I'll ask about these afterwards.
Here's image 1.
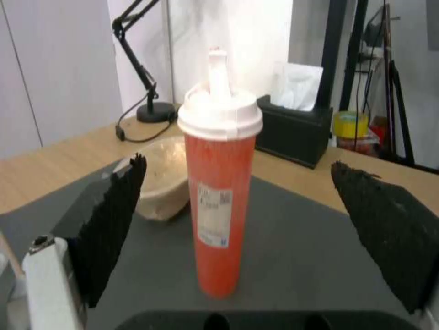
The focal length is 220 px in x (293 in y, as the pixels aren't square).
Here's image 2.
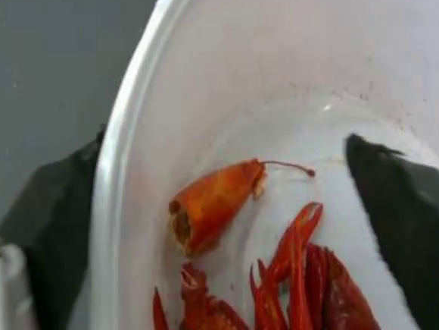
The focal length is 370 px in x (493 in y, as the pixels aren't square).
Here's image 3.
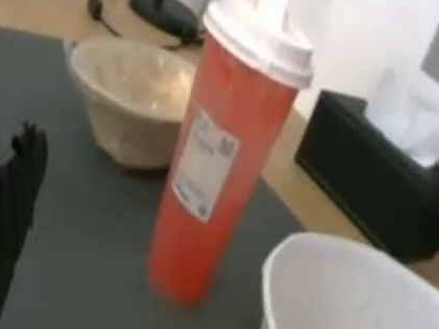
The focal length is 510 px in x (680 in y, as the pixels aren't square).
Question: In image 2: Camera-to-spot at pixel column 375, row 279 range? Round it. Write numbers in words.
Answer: twenty centimetres

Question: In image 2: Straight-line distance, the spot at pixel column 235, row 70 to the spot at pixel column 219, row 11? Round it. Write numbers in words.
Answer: four centimetres

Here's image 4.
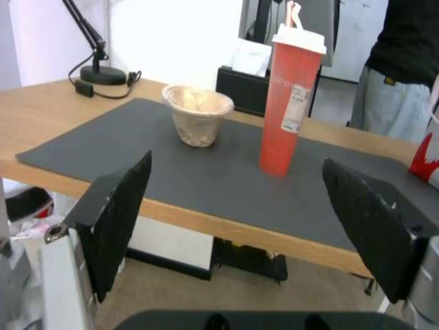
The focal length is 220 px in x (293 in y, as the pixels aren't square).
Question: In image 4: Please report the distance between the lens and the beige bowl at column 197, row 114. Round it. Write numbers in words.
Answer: thirty-eight centimetres

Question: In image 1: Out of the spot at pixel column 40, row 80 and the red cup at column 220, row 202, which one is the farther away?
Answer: the spot at pixel column 40, row 80

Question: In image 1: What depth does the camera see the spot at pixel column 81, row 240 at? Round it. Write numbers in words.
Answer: seven centimetres

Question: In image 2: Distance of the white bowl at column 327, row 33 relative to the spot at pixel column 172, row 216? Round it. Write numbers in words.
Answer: eleven centimetres

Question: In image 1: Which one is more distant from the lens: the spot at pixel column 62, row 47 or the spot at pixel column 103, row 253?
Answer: the spot at pixel column 62, row 47

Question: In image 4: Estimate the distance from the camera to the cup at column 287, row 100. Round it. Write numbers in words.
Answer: thirty-six centimetres

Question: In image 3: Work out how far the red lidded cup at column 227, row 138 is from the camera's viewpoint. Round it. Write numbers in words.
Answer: thirty-seven centimetres

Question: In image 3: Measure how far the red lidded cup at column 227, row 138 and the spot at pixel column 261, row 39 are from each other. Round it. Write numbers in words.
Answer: six centimetres

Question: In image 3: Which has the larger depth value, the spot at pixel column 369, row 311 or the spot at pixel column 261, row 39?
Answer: the spot at pixel column 369, row 311

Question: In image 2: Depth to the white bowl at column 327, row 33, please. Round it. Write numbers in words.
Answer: twenty centimetres

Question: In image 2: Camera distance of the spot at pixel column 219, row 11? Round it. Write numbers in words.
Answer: fifteen centimetres

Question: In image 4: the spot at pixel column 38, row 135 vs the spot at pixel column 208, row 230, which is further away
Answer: the spot at pixel column 38, row 135

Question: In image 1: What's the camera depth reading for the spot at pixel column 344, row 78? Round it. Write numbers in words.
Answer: one hundred seventeen centimetres

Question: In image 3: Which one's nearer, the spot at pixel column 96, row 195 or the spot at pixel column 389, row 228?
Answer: the spot at pixel column 96, row 195

